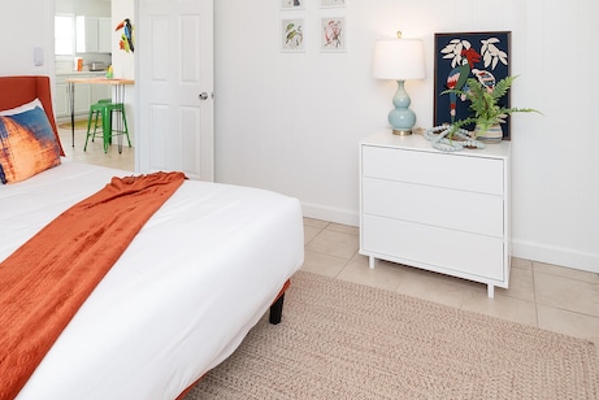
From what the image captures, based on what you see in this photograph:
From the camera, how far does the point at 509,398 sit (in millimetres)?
1941

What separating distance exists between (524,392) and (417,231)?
117cm

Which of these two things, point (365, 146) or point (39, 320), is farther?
point (365, 146)

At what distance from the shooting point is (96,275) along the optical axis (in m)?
1.37

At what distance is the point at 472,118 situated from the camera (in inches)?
119

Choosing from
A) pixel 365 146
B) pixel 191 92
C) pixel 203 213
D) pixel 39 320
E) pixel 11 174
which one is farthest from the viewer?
pixel 191 92

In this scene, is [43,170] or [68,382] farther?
[43,170]

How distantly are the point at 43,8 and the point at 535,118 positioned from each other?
11.1ft

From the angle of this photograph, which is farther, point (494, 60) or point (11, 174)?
point (494, 60)

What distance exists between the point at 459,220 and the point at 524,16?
134 cm

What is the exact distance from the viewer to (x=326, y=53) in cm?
383

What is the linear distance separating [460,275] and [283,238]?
1.29 metres

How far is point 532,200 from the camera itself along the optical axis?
10.8 ft

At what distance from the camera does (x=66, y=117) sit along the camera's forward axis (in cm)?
929

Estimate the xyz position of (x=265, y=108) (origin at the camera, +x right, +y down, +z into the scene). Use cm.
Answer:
(-29, -77, 416)

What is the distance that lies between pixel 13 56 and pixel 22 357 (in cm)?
292

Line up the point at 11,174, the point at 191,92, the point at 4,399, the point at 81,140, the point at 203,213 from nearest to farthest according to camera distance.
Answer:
the point at 4,399 < the point at 203,213 < the point at 11,174 < the point at 191,92 < the point at 81,140

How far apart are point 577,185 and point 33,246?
300cm

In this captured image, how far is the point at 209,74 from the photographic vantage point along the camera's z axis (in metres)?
4.14

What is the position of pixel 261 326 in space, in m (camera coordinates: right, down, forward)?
(-0.18, 0.61, 2.38)

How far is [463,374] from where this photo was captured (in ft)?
6.82

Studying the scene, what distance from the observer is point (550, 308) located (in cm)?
270

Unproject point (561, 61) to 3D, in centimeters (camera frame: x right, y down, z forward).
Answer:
(154, -82, 306)
